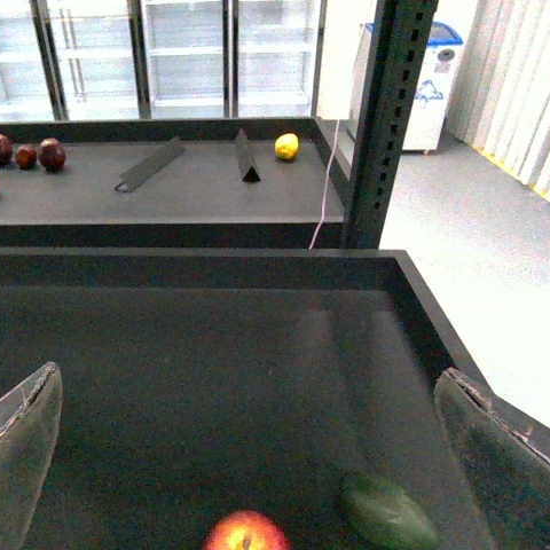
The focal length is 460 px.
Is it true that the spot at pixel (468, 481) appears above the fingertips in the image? no
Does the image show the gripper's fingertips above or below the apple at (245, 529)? above
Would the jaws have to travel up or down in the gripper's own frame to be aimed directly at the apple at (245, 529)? down
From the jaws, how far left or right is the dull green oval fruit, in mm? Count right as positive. +148
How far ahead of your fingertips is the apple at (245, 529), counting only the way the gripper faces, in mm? 162
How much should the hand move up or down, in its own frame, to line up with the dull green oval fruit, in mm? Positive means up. -328
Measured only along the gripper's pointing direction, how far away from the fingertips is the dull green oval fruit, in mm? 187
